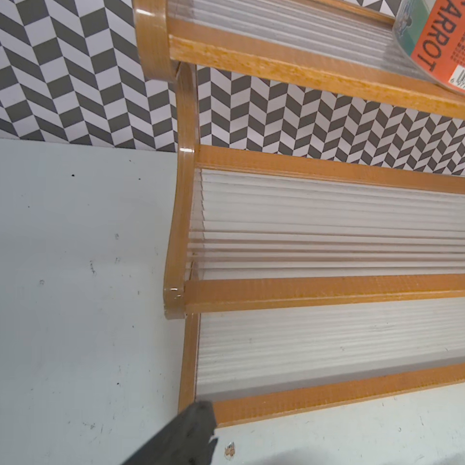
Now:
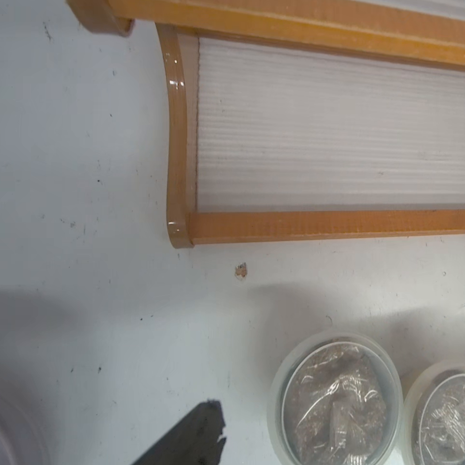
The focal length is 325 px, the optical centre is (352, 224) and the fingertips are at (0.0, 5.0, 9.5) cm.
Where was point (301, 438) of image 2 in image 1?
out of view
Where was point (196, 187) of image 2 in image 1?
[196, 379]
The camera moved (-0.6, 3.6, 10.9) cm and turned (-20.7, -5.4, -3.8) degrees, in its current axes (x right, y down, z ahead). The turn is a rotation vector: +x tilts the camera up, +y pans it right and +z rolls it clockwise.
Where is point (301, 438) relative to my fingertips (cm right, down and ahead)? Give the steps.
Same point in image 1: out of view, so can't triangulate
Estimated depth ≈ 18.2 cm
Right of the camera ≈ -2.9 cm
Down from the camera ≈ 11.2 cm
From the fingertips = (right, down, depth) - fingertips = (-2.9, 11.2, 18.2) - (0.0, 5.0, 9.5) = (-2.9, 6.2, 8.7) cm
Would closing now pinch that exact spot? no
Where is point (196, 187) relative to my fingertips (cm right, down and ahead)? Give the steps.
Same point in image 1: (196, 379)
Lens distortion: small, but non-square pixels can throw off triangulation
Estimated depth ≈ 25.0 cm
Right of the camera ≈ -12.1 cm
Down from the camera ≈ -2.7 cm
From the fingertips = (right, down, depth) - fingertips = (-12.1, -2.7, 25.0) - (0.0, 5.0, 9.5) = (-12.1, -7.7, 15.5) cm
Would closing now pinch that exact spot? no
